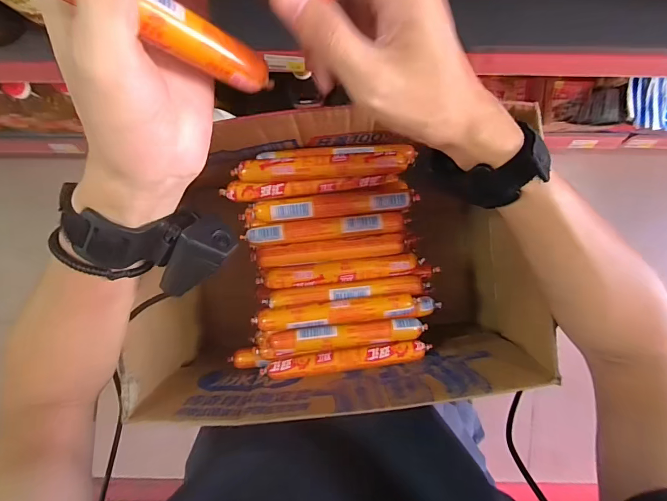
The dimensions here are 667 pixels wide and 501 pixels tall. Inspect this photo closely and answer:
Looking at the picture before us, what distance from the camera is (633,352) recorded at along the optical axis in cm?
28.6

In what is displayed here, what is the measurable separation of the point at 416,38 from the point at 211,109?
4.70 inches

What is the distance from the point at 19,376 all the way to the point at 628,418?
43.5cm

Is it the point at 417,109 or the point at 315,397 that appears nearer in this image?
the point at 417,109

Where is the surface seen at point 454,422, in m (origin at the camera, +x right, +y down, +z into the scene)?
(0.138, 0.197, 0.455)

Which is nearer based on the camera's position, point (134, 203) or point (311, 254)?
point (134, 203)

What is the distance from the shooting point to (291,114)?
324 mm

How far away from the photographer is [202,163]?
0.237m

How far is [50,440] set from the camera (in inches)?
10.97

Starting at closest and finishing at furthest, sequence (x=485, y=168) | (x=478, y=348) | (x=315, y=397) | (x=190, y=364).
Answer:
(x=485, y=168), (x=315, y=397), (x=478, y=348), (x=190, y=364)

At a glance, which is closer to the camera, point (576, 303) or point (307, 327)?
point (576, 303)

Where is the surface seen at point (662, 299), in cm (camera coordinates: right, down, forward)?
(23.4, 3.5, 28.3)

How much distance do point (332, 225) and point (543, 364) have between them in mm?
220

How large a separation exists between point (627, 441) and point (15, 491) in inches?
16.29

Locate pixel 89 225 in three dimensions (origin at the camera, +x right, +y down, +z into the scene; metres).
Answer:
(-0.140, -0.014, 0.227)

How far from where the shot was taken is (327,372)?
385mm

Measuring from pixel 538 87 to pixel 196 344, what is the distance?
31.96 inches

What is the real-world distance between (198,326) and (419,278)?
29.6cm

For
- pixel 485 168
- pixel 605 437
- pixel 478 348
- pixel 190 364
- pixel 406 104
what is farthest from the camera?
pixel 190 364

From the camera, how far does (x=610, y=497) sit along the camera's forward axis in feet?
0.884

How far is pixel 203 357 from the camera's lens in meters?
0.492

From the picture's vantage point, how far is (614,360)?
29.6 centimetres

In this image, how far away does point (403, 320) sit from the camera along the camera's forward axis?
1.270 feet
